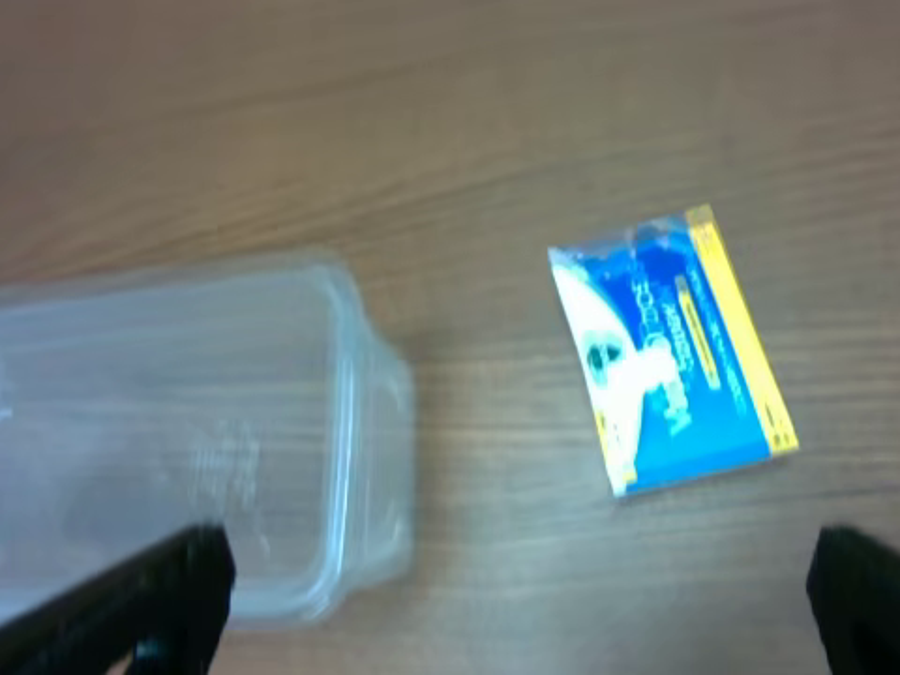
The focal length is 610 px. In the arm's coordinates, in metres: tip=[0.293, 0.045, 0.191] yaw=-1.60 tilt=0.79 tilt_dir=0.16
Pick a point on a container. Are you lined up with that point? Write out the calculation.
Container: at (156, 400)
Spot straight below the gripper: (594, 554)
Error right in the picture ≈ -0.254 m
Error up in the picture ≈ 0.084 m
Picture right, in the arm's axes = (cos(yaw), sin(yaw)) = (cos(-1.60), sin(-1.60)) = (-0.029, -1.000)
Picture up, in the arm's axes = (-sin(yaw), cos(yaw)) = (1.000, -0.029)
Move = error right * picture right + error up * picture up = -0.254 * (-0.029, -1.000) + 0.084 * (1.000, -0.029) = (0.091, 0.252) m
Goal = tip + move = (0.293, 0.045) + (0.091, 0.252) = (0.384, 0.297) m
Distance to move = sqrt(0.091^2 + 0.252^2) = 0.268 m
Lined up (within 0.02 m)? 0.268 >= 0.02, so no
